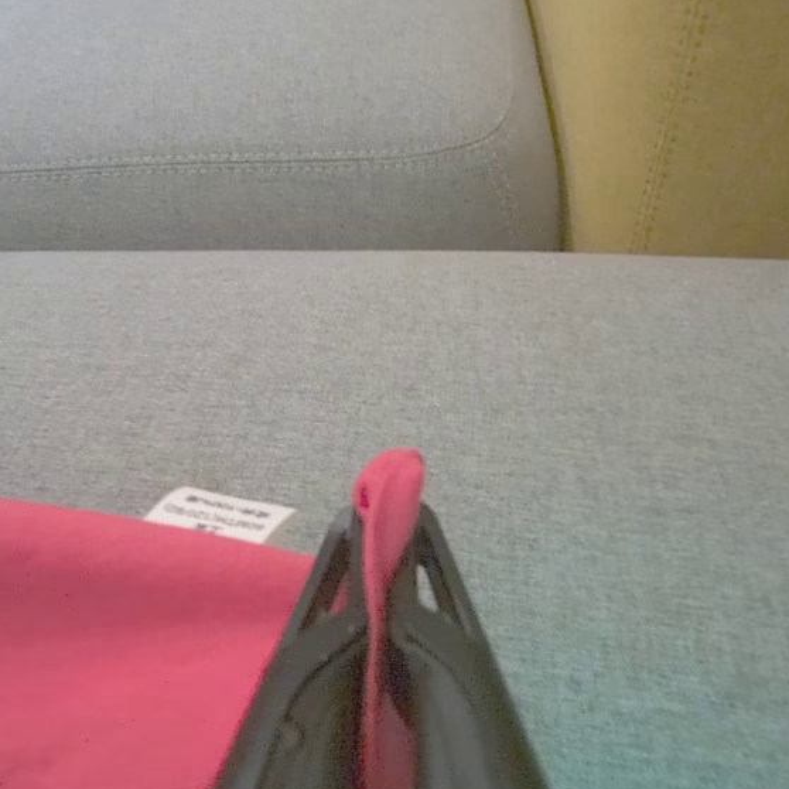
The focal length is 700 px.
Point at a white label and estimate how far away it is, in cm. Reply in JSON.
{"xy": [225, 513], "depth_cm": 17.2}
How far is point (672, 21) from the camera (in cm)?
30.6
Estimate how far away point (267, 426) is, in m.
0.193
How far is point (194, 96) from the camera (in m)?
0.413
